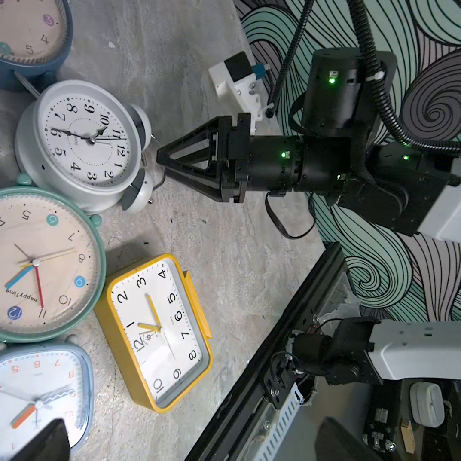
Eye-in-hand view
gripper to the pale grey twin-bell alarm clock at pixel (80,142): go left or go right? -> That's left.
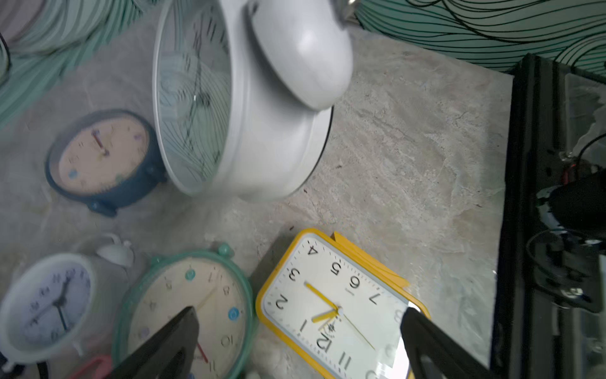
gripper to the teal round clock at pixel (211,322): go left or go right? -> That's left.
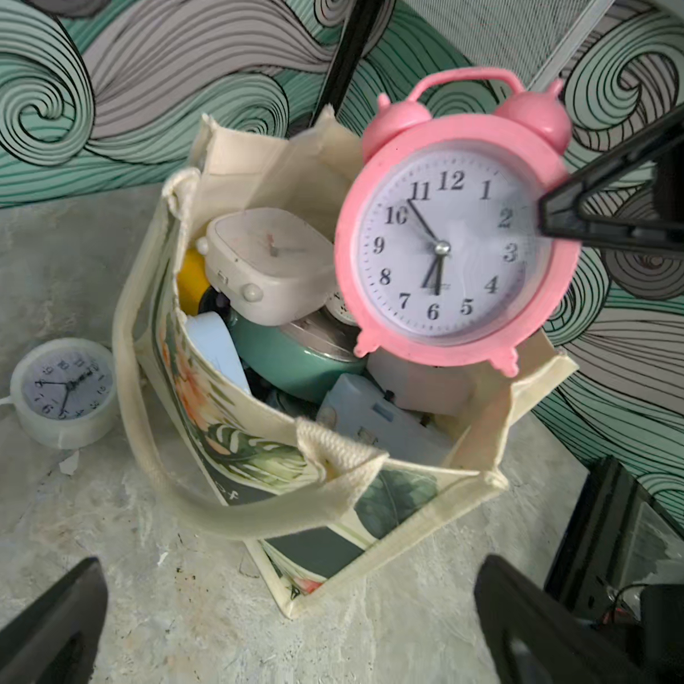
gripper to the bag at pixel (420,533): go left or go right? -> That's right.
